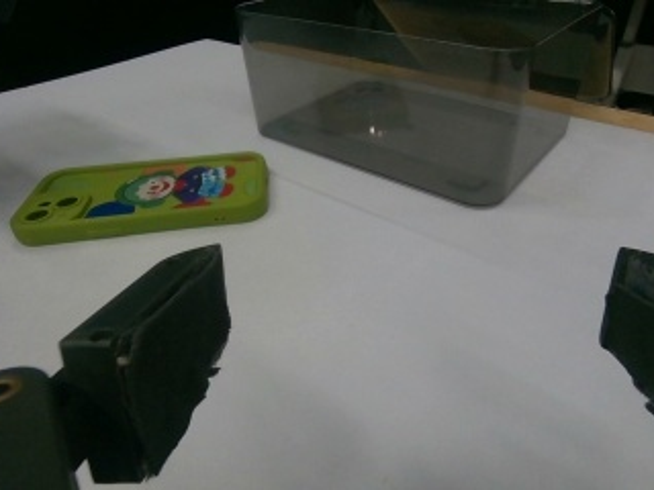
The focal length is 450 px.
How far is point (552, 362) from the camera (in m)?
0.191
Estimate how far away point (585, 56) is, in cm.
32.4
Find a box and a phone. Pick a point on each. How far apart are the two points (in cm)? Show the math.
Box: pixel (397, 84), depth ~ 27.2 cm
Phone: pixel (101, 201), depth ~ 28.3 cm
Offset in the image plane ~ 20.1 cm
Depth offset = 28.3 - 27.2 = 1.1 cm
Distance = sqrt(offset in the image plane**2 + depth offset**2) = sqrt(20.1**2 + 1.1**2) = 20.1 cm
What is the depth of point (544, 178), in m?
0.313
